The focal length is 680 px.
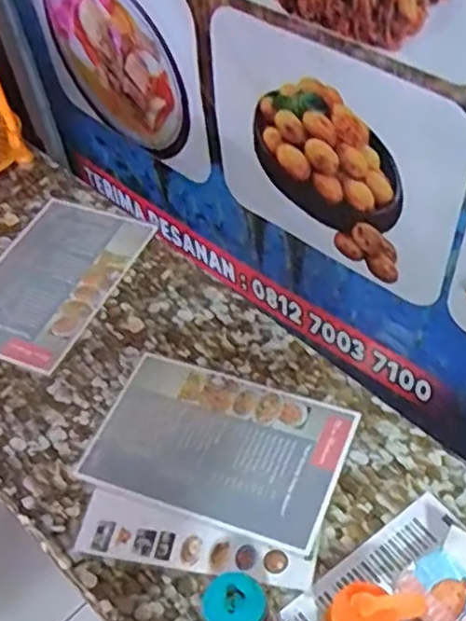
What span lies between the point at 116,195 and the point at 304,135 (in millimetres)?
816

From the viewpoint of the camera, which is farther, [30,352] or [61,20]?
[61,20]

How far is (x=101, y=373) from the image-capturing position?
98.7 cm

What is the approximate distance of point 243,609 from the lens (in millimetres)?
579

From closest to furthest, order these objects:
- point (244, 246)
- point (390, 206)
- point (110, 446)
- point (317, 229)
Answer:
point (110, 446)
point (390, 206)
point (317, 229)
point (244, 246)

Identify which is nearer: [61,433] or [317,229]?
[61,433]

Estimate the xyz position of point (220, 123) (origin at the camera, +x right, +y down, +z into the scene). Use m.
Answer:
(-0.021, -0.380, 1.516)

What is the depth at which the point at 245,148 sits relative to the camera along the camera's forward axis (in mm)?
1540

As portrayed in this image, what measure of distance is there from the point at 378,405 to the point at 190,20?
34.58 inches

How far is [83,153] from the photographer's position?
2046mm

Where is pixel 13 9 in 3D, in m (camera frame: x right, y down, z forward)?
(-0.542, -0.731, 1.887)

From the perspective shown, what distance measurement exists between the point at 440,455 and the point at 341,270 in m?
0.682

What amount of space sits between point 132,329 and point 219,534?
1.189ft

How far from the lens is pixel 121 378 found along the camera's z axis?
98.2cm

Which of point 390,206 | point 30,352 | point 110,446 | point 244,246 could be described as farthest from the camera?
point 244,246

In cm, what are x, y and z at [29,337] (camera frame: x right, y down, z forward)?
(-30.2, 4.7, 104.2)

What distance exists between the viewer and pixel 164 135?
65.40 inches

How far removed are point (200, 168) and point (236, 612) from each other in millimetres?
1210

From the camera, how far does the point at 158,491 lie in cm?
85.0

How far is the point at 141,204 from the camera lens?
1.928 meters

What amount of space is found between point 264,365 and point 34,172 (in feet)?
2.020

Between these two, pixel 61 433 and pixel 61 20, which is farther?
pixel 61 20

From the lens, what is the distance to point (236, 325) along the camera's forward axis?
3.355 feet
